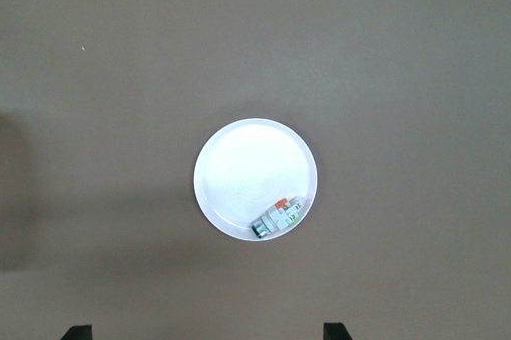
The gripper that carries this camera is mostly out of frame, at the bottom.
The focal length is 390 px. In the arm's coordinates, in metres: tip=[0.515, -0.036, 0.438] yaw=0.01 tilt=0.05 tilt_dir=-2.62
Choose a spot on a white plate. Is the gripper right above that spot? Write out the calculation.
White plate: pixel (242, 173)
Where the gripper would land: (236, 188)
Error right in the image ≈ 0.011 m
Error up in the image ≈ 0.024 m
Image right, in the arm's axes = (cos(yaw), sin(yaw)) = (cos(0.01), sin(0.01)) = (1.000, 0.010)
Image up, in the arm's axes = (-sin(yaw), cos(yaw)) = (-0.010, 1.000)
Move = error right × image right + error up × image up = 0.011 × (1.000, 0.010) + 0.024 × (-0.010, 1.000) = (0.011, 0.024) m
Goal = tip + move = (0.515, -0.036) + (0.011, 0.024) = (0.526, -0.012) m
Length of the move = √(0.011² + 0.024²) = 0.026 m
Lined up (within 0.02 m)? 0.026 ≥ 0.02, so no
